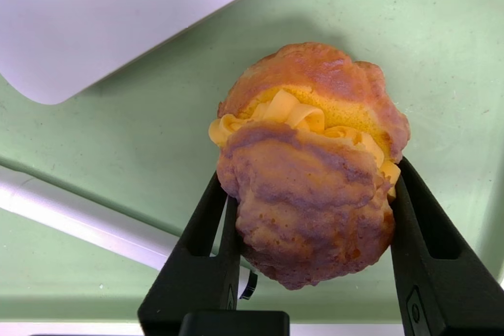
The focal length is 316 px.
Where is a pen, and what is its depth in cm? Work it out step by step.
Location: (67, 209)
Edges: (61, 231), (75, 194)
Apparent size = √((75 − 61)² + (231 − 194)²) = 40 px
Actual size ≈ 1.8 cm
Depth = focal length × actual size ÷ apparent size = 316 × 1.8 ÷ 40 = 14.2 cm
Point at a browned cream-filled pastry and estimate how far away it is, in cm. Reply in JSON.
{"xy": [305, 190], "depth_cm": 8.6}
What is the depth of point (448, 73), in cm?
11.7
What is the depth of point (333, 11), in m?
0.110
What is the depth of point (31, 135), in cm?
13.8
